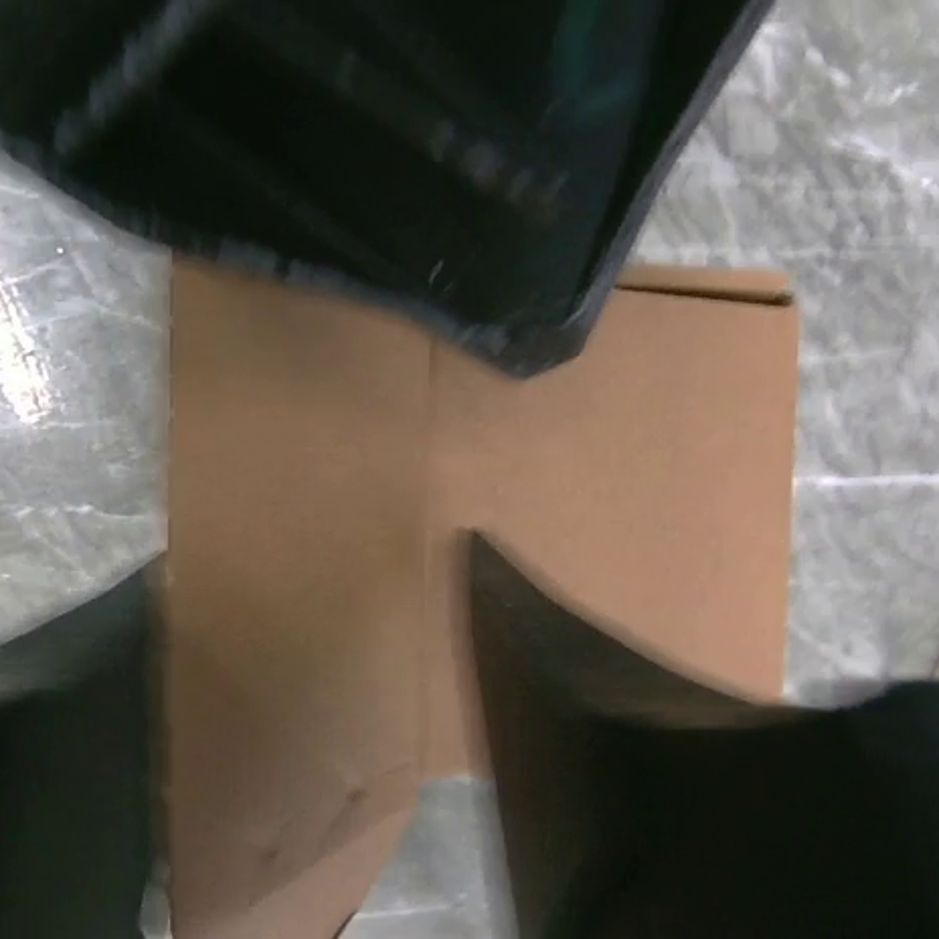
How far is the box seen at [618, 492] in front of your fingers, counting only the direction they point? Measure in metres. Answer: Looks like 0.025 metres.
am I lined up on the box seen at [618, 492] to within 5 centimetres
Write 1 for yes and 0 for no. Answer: 0
